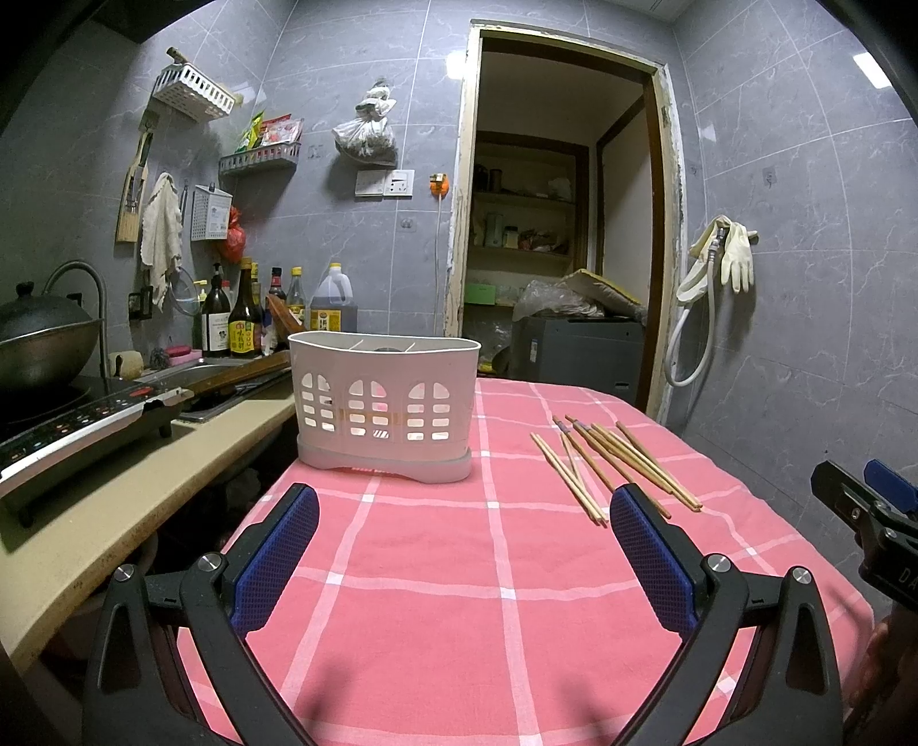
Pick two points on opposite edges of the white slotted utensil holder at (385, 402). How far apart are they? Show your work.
Physical size ≈ 14.1 cm
Opposite edges: (376, 471), (385, 334)
Apparent size = √((385 − 376)² + (471 − 334)²) = 137 px
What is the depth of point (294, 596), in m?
0.164
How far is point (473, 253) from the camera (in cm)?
217.5
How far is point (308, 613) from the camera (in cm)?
15.4
